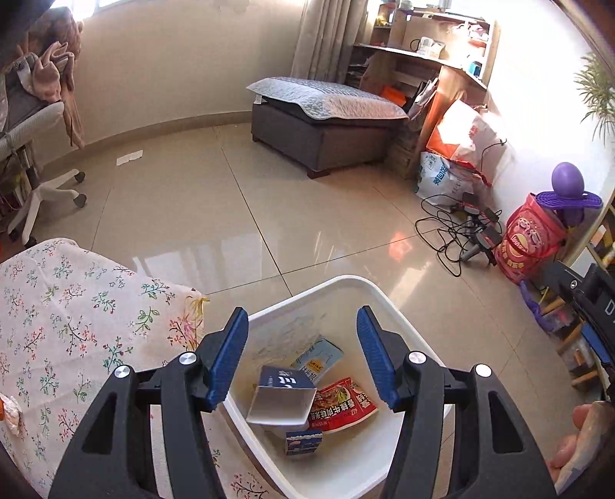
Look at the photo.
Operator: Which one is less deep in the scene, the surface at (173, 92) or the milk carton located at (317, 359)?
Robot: The milk carton located at (317, 359).
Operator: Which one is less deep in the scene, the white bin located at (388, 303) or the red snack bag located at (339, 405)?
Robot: The white bin.
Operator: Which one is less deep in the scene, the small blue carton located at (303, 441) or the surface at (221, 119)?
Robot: The small blue carton located at (303, 441).
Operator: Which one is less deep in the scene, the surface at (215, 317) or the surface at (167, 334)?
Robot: The surface at (167, 334).
